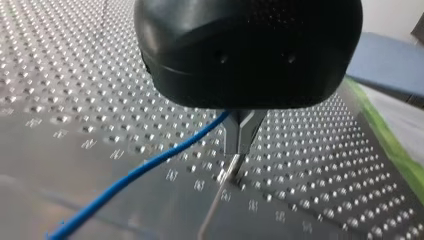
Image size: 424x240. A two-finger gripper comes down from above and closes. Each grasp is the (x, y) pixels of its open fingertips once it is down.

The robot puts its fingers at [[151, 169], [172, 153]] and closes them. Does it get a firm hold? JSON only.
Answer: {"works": false, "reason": "too_narrow"}

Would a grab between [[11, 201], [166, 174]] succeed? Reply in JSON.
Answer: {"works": false, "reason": "slips"}

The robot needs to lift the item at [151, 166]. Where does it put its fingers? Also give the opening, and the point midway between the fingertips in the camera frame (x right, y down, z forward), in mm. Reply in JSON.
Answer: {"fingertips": [[152, 150], [180, 168]], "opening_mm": 26, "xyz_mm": [-35, 22, 218]}

